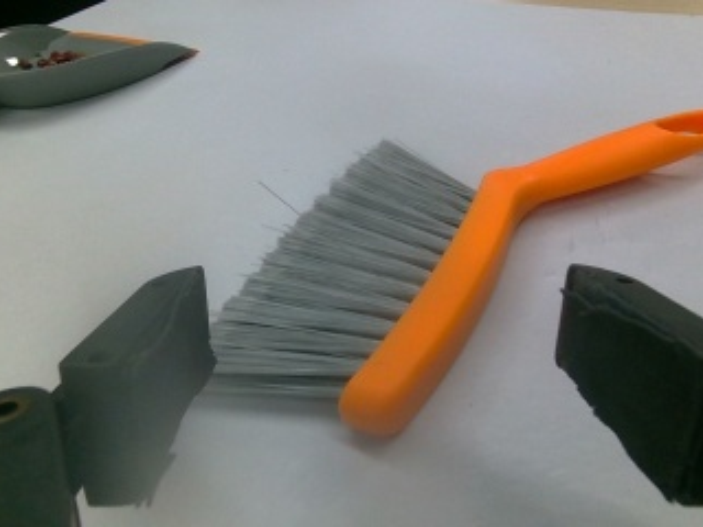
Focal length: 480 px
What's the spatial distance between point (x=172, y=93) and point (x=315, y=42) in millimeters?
116

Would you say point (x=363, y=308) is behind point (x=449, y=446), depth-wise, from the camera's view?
Yes

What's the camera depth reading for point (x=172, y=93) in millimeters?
337

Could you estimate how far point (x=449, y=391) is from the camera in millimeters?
147

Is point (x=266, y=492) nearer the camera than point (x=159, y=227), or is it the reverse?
point (x=266, y=492)

